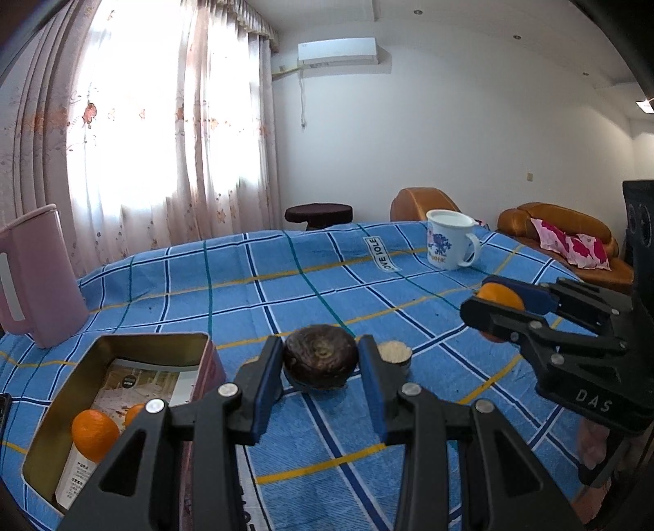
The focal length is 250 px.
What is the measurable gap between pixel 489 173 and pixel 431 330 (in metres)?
2.671

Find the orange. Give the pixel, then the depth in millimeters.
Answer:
(500,295), 121 millimeters

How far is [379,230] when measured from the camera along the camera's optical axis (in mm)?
492

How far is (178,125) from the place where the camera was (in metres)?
1.014

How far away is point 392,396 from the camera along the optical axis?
75mm

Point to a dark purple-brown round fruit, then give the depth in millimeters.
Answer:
(320,354), 113 millimeters

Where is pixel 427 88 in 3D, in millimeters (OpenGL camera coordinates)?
(1088, 1931, -1805)

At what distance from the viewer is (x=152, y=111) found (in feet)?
2.768

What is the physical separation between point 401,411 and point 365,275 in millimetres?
350

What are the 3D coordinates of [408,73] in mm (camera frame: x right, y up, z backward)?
(897, 2097, -1773)

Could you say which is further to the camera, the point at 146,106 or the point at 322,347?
the point at 146,106

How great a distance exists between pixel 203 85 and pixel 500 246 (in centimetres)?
176.7

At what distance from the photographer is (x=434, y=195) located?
1366 mm

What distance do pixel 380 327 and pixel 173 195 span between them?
54.17 inches

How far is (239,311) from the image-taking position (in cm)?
32.3

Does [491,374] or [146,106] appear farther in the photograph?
[146,106]

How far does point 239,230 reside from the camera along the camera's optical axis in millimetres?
1887

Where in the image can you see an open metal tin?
(61, 413)

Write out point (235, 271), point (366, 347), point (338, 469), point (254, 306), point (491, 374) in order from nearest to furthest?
point (366, 347)
point (338, 469)
point (491, 374)
point (254, 306)
point (235, 271)

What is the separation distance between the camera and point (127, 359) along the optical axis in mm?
208
